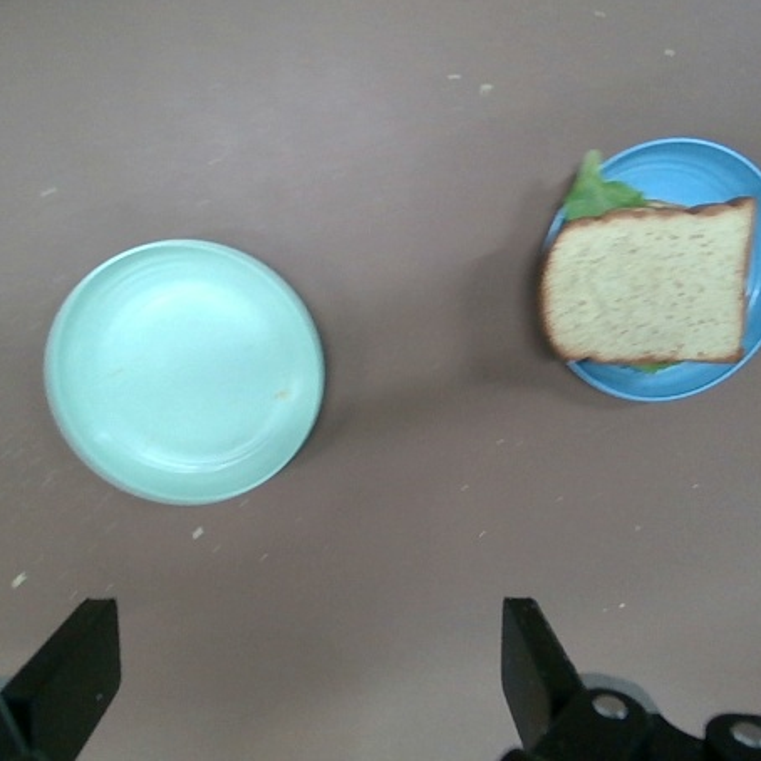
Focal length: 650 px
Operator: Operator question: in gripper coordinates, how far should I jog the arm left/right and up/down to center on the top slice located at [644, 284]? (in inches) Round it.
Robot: right: 8, up: 4
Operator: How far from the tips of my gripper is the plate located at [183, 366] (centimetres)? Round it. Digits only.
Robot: 35
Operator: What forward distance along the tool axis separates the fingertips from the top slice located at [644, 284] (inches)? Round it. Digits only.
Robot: 11
